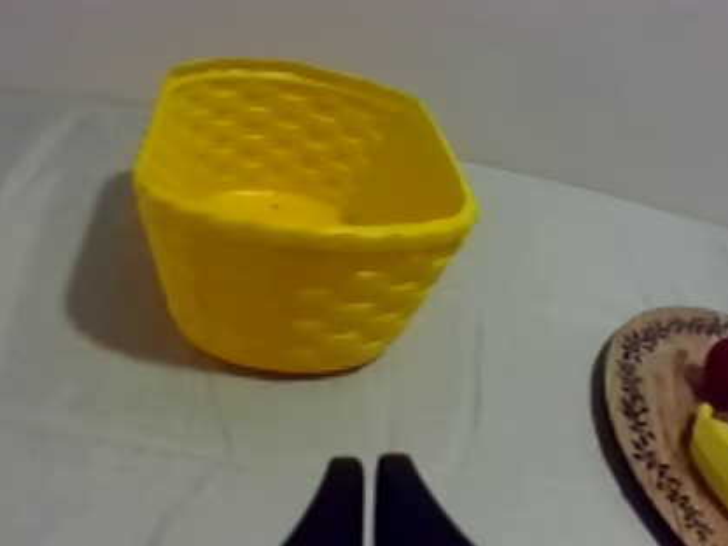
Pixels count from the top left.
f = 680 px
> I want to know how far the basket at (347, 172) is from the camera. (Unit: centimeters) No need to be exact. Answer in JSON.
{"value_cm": 54}
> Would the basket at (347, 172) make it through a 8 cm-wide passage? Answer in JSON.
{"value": false}
